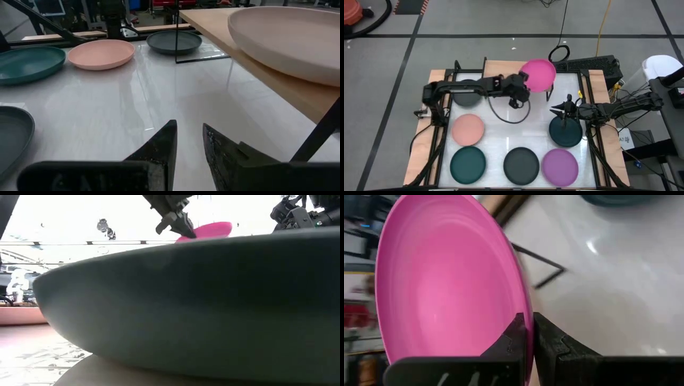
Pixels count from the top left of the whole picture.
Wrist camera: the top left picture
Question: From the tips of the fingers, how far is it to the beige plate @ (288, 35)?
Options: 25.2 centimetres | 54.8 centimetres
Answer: 25.2 centimetres

